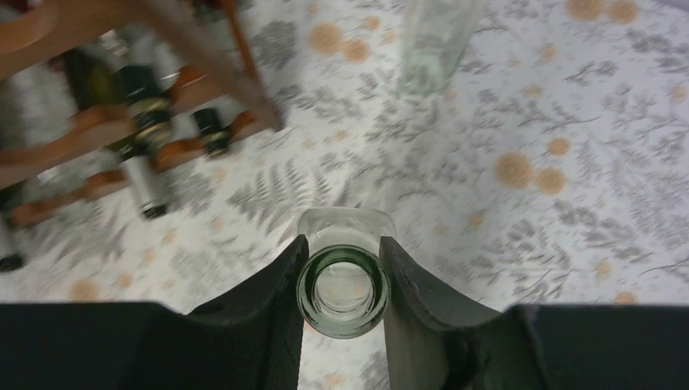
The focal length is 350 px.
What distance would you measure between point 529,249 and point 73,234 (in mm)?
541

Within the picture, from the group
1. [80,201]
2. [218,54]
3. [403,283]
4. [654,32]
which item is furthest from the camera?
[80,201]

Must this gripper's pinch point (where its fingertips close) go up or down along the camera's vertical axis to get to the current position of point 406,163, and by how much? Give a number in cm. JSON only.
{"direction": "up", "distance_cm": 5.8}

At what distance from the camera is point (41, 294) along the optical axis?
43.4 centimetres

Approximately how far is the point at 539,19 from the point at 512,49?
45 mm

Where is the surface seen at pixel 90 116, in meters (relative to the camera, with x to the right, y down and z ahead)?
(-0.202, -0.065, 0.273)

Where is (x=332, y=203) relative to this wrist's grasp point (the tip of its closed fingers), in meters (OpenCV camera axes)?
(-0.016, -0.013, 0.252)

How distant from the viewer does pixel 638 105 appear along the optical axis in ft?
1.221

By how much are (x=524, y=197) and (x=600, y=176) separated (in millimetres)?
82

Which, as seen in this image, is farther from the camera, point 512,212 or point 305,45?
point 305,45

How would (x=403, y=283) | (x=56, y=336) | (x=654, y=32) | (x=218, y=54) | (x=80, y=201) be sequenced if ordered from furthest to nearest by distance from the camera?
(x=80, y=201), (x=654, y=32), (x=218, y=54), (x=403, y=283), (x=56, y=336)

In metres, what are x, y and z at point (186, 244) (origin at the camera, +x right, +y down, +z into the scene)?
(-0.192, 0.055, 0.417)

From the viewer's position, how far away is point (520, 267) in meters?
0.374

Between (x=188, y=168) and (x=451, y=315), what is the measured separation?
0.419m

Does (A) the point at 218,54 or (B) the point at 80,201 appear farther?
(B) the point at 80,201

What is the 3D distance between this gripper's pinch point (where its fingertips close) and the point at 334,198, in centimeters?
25.3

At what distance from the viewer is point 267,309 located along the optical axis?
75 mm

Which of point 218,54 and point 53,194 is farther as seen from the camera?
point 53,194

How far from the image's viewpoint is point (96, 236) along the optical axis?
0.431 m

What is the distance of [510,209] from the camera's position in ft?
1.245

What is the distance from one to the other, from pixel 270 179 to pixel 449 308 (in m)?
0.358

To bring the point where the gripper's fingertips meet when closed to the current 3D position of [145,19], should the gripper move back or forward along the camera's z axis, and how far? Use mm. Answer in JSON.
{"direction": "forward", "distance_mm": 36}

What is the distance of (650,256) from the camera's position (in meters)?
0.360

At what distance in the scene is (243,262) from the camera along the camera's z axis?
0.408 m

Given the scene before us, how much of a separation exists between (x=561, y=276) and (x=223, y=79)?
0.379m

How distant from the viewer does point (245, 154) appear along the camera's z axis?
41.7cm

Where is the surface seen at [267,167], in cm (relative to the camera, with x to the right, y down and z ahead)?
(-9.4, -3.7, 41.3)
